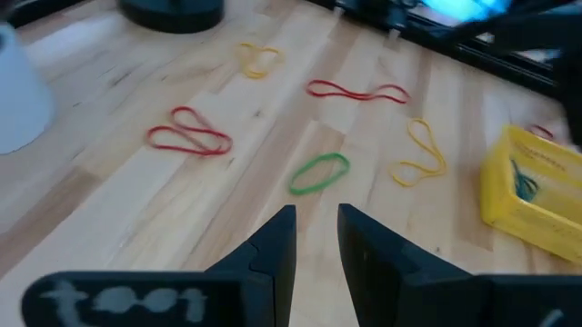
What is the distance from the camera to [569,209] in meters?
0.340

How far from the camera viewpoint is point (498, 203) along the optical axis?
283mm

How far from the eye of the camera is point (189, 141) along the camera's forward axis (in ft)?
0.979

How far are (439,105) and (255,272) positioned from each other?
44.0 cm

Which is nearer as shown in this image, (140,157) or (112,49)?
(140,157)

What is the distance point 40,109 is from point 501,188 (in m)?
0.437

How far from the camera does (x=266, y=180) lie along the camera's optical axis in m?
0.289

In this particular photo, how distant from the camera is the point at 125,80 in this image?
0.331 m

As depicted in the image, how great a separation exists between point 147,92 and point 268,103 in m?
0.136

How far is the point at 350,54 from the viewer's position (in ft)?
1.507

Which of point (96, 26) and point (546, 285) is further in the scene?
point (96, 26)

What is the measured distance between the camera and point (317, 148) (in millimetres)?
327

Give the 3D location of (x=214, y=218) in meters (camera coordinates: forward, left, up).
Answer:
(0.254, 0.068, -0.045)

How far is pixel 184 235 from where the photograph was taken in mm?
240

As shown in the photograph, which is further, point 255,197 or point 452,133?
point 452,133

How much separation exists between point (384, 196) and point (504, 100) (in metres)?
0.325

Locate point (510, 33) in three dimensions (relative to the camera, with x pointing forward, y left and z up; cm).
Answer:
(22.3, -16.7, 10.3)
